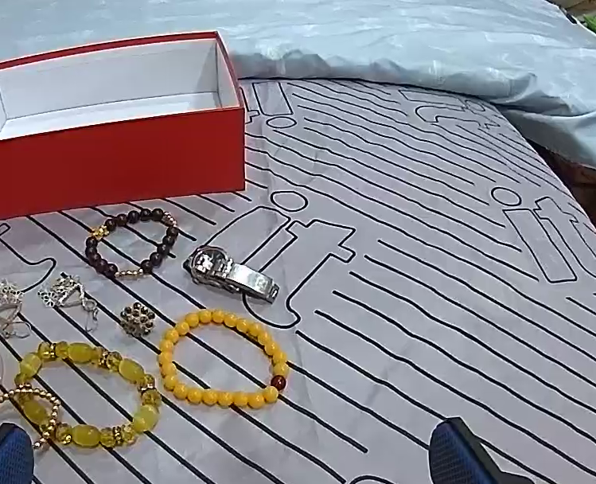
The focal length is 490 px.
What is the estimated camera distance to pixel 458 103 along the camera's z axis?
0.52 meters

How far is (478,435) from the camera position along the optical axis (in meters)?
0.22

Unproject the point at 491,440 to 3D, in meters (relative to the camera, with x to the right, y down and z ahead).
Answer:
(0.099, 0.095, 0.218)

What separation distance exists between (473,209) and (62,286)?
0.29 meters

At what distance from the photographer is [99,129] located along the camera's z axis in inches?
11.45

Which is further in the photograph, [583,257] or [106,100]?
[106,100]

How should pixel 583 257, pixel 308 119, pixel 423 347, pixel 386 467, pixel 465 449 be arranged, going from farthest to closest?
1. pixel 308 119
2. pixel 583 257
3. pixel 423 347
4. pixel 386 467
5. pixel 465 449

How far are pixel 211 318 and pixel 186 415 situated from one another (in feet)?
0.20

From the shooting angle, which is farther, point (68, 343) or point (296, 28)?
point (296, 28)

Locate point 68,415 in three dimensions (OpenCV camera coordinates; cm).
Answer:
(-11.1, 8.4, 21.1)

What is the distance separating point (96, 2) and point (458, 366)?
0.69 m

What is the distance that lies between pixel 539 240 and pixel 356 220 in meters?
0.14

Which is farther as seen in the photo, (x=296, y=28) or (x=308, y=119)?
(x=296, y=28)

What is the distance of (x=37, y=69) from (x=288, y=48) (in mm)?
256

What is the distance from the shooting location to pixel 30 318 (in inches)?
9.95

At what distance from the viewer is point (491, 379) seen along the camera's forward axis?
9.67 inches

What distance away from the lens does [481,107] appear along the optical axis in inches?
20.62

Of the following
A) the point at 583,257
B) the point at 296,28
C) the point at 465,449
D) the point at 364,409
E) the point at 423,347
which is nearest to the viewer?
the point at 465,449

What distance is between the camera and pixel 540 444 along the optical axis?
0.22 m

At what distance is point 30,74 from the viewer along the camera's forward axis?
0.41 metres

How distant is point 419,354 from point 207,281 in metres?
0.13

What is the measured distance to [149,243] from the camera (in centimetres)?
30.5

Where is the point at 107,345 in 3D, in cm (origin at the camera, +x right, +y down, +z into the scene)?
(-10.1, 5.5, 24.5)
